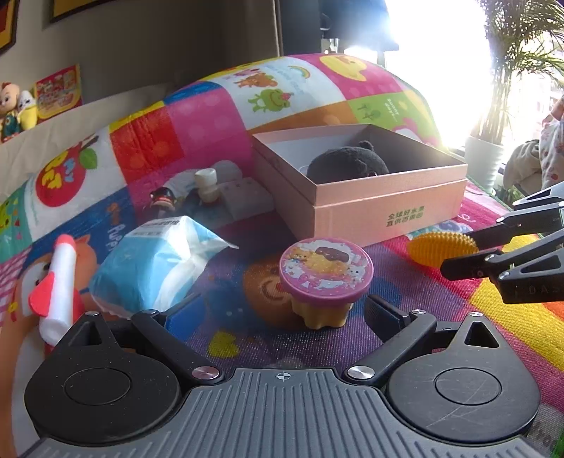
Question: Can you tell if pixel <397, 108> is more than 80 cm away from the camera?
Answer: nope

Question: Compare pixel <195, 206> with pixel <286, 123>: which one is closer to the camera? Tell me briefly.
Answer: Comparing pixel <195, 206> with pixel <286, 123>, the nearer to the camera is pixel <195, 206>.

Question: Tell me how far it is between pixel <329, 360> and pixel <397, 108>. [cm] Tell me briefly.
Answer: Pixel <329, 360> and pixel <397, 108> sit about 52.3 cm from each other.

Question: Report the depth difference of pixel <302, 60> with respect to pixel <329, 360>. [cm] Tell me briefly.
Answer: Pixel <302, 60> is farther from the camera than pixel <329, 360> by 32.5 cm.

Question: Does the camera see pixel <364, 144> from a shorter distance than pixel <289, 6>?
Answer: yep

